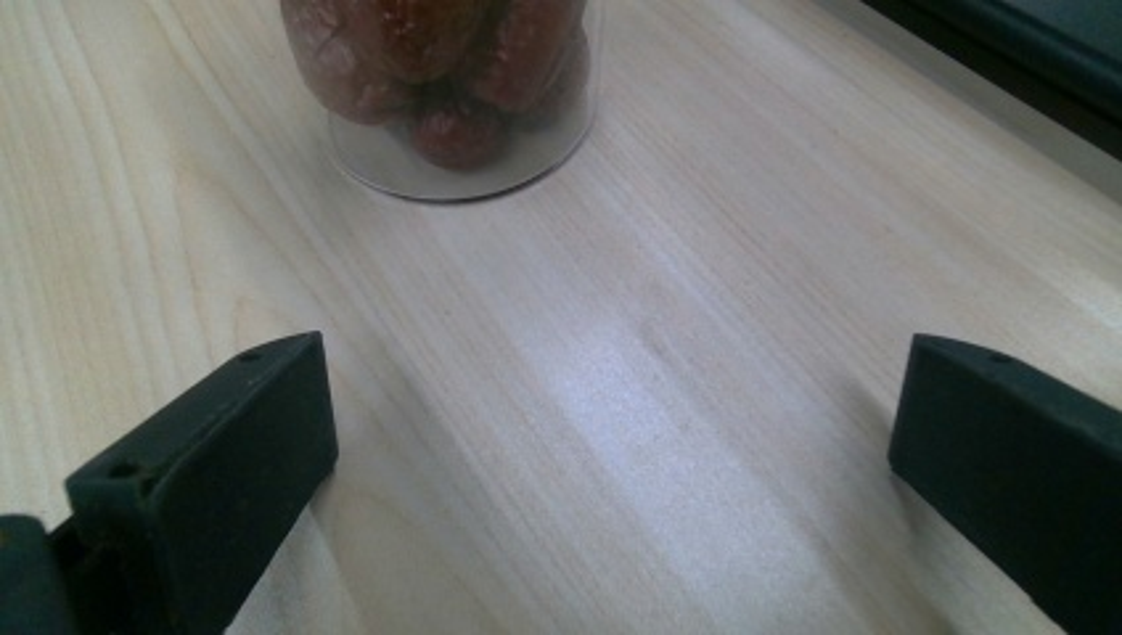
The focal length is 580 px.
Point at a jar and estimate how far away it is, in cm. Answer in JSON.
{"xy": [451, 83], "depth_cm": 10.0}
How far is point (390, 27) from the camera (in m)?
0.088
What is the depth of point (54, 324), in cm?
10.8
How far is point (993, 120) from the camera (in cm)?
13.1
